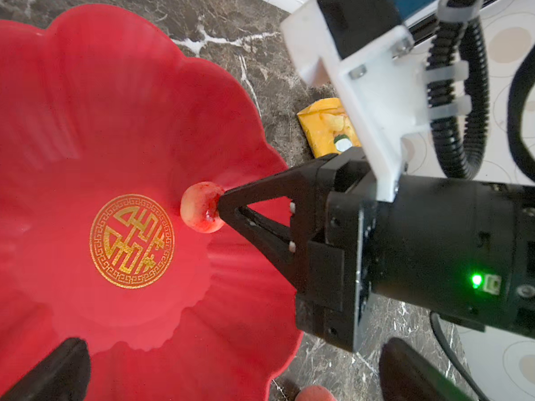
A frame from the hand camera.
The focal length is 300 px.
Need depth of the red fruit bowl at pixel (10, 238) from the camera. 158 mm
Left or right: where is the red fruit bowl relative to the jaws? left
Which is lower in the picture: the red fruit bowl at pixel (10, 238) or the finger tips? the finger tips
